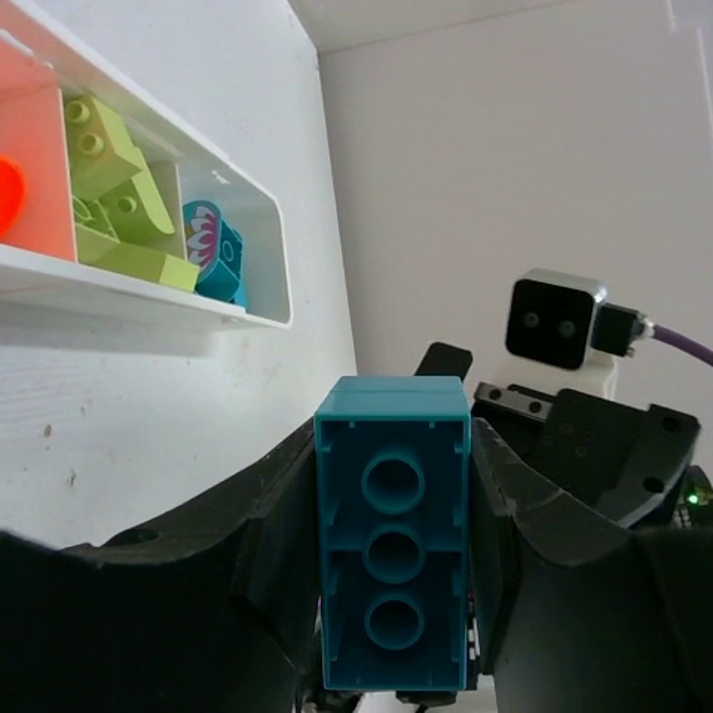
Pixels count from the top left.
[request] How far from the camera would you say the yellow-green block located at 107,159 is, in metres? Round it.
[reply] Estimated at 0.25 metres.
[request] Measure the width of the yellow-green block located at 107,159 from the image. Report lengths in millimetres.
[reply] 29 millimetres wide.
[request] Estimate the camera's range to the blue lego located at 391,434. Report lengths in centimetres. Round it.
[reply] I'd say 12 centimetres.
